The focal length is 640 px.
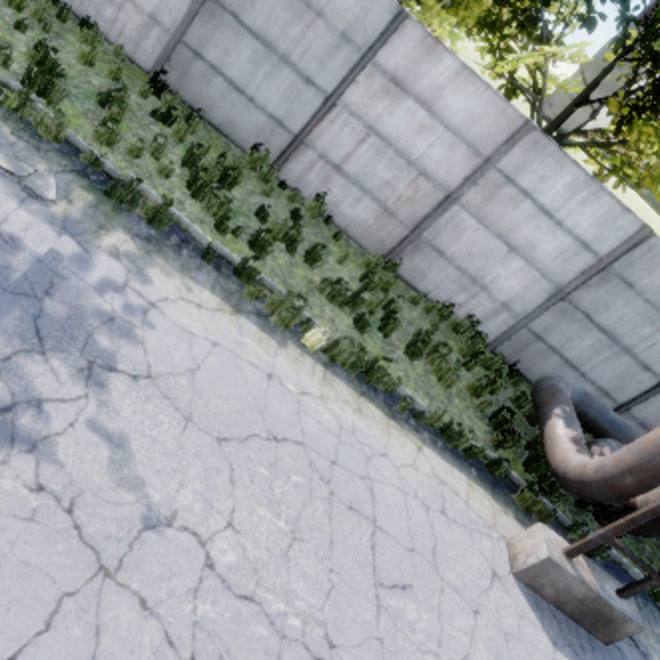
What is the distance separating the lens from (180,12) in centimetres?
1065

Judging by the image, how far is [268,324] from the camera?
29.1 ft

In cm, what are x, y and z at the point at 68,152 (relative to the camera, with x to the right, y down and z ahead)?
(-358, -242, 812)

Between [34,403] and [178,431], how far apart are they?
1525 mm

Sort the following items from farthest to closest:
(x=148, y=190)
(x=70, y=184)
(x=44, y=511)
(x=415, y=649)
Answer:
(x=148, y=190), (x=70, y=184), (x=415, y=649), (x=44, y=511)

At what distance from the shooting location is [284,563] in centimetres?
642

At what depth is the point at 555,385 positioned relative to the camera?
11.3 m

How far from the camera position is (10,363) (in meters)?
5.52

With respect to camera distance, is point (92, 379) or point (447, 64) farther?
point (447, 64)

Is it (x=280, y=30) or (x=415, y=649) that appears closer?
(x=415, y=649)

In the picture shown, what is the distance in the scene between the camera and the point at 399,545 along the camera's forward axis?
7.86 m

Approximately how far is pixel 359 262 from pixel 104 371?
6.97 metres

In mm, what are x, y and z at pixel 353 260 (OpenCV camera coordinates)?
(380, -1366, 12293)

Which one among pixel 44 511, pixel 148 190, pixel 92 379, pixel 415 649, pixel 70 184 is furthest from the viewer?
pixel 148 190

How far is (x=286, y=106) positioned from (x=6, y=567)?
9.27 m

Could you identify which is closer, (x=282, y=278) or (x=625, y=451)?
(x=625, y=451)

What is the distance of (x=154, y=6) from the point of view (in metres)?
10.6

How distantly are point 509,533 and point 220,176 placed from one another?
698cm

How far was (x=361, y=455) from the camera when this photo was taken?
8459 millimetres

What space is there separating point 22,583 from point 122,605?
0.81 metres

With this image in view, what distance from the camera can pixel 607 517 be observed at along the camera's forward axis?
10.0 meters

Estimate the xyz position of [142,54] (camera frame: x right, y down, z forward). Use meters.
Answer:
(-3.51, -5.13, 11.15)

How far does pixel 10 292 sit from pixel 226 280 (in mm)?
3324
